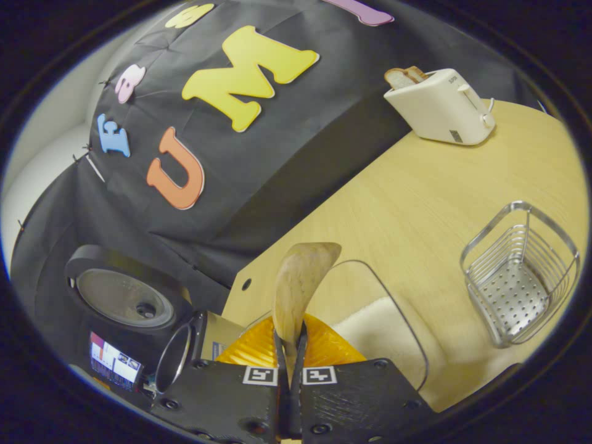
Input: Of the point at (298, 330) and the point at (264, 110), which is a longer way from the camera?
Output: the point at (264, 110)
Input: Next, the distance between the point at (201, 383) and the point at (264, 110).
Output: 59.2 cm
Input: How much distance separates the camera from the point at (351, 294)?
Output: 30.3 cm
